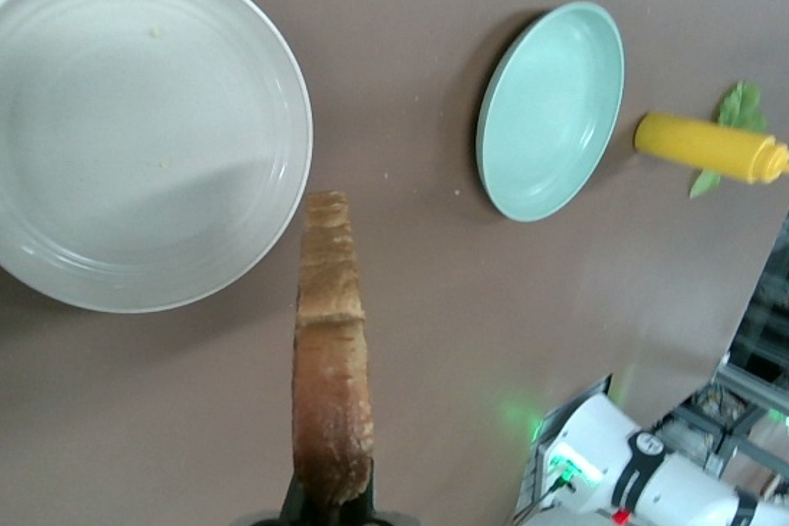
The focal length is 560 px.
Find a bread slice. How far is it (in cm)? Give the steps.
Location: (332, 421)
Edges: (295, 350), (366, 349)
Apparent span = sqrt((366 - 295)^2 + (350 - 349)^2) = 71 px
Actual span: about 1.7 cm
Depth = focal length * actual span / apparent span = 560 * 1.7 / 71 = 13.4 cm
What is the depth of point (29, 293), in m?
0.327
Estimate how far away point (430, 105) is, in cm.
45.5
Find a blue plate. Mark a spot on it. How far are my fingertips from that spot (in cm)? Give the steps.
Where the fingertips would meet: at (333, 488), depth: about 16.4 cm
Blue plate: at (554, 98), depth: about 53.8 cm
Ahead = object depth - fingertip depth = 53.8 - 16.4 = 37.4 cm
Right of the fingertips: about 19.1 cm
Down from the fingertips: about -23.6 cm
Distance = sqrt(ahead^2 + right^2 + down^2) = sqrt(37.4^2 + 19.1^2 + (-23.6)^2) = 48.2 cm
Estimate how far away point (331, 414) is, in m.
0.123
